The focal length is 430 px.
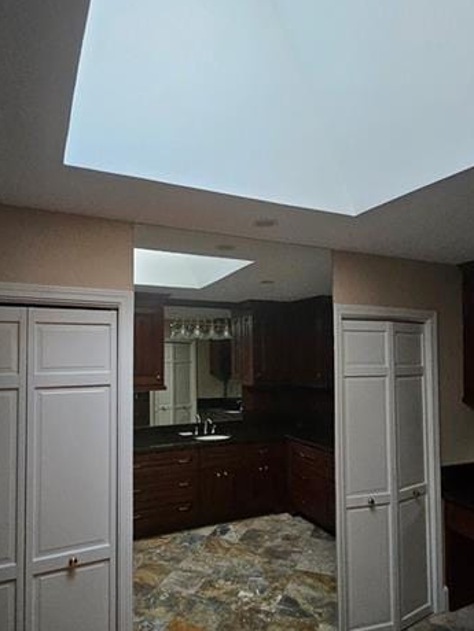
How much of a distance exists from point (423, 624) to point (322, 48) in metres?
3.25

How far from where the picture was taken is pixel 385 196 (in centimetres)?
191

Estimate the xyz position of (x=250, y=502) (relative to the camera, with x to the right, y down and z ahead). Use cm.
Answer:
(14, 197, 437)

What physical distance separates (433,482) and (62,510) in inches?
92.9

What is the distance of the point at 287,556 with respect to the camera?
11.6ft

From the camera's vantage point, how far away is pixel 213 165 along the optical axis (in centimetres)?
178

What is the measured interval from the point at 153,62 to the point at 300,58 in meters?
0.56

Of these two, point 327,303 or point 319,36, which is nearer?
point 319,36

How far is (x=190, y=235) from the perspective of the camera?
2367 millimetres

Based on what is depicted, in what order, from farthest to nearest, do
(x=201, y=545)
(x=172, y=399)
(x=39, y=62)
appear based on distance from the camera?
(x=172, y=399)
(x=201, y=545)
(x=39, y=62)

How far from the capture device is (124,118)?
5.24ft

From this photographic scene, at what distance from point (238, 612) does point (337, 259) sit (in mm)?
2395

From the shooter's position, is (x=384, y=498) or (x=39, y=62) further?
(x=384, y=498)

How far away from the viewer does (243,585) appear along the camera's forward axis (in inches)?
121

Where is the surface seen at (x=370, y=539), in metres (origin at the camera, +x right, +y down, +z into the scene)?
(0.83, 1.41, 2.59)

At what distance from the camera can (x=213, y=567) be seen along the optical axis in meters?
3.34

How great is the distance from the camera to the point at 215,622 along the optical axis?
2.63 meters

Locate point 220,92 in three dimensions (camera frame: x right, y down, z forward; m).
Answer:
(-0.06, -0.84, 1.71)

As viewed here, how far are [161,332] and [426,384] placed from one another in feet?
7.85

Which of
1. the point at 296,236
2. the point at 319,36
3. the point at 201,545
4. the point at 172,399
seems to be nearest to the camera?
the point at 319,36

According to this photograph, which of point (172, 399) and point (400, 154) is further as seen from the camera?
point (172, 399)

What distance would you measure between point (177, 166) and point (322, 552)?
338cm

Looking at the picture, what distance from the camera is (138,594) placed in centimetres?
294
